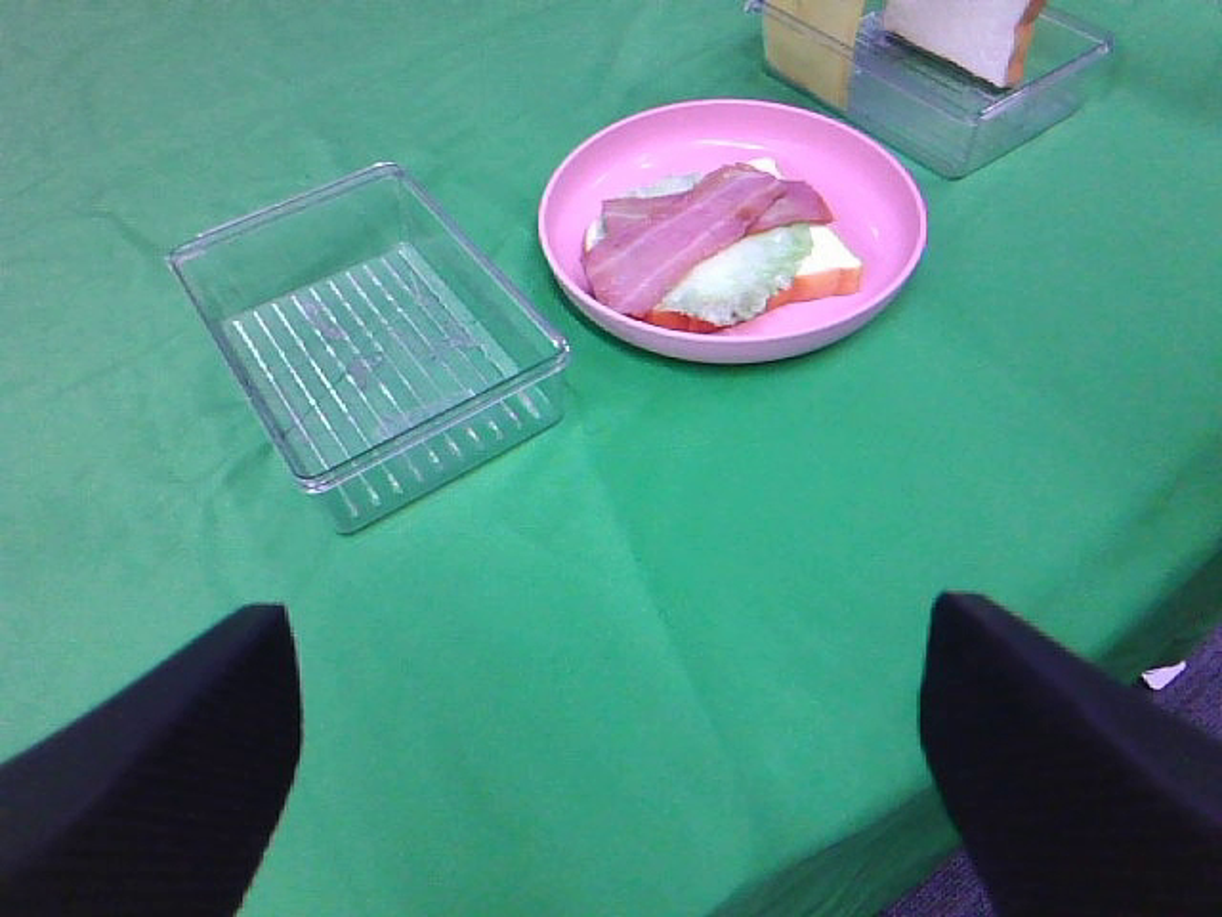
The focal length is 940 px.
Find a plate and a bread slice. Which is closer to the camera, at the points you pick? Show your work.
Plate: at (871, 191), depth: about 54.7 cm
Bread slice: at (982, 37), depth: about 62.3 cm
Compare the depths: 54.7 < 62.3
Closer: plate
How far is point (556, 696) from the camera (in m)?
0.375
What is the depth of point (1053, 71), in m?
0.565
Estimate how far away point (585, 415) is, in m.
0.468
